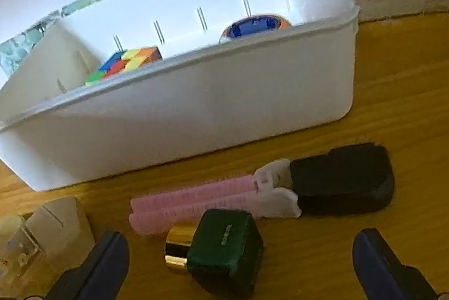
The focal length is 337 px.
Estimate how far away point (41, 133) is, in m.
0.212
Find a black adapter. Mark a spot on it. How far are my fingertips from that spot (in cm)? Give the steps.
Where the fingertips would meet: at (244, 234), depth ≈ 12.9 cm
Black adapter: at (339, 178), depth ≈ 17.7 cm
Forward = object depth − fingertip depth = 17.7 − 12.9 = 4.8 cm
Right of the fingertips ≈ 5.2 cm
Down from the fingertips ≈ -1.6 cm
Distance = √(forward² + right² + down²) = √(4.8² + 5.2² + (-1.6)²) = 7.3 cm
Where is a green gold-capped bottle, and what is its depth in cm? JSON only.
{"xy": [220, 254], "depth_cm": 14.6}
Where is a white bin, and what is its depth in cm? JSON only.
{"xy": [181, 113], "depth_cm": 21.6}
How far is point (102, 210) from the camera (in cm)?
23.4
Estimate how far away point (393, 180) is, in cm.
17.0
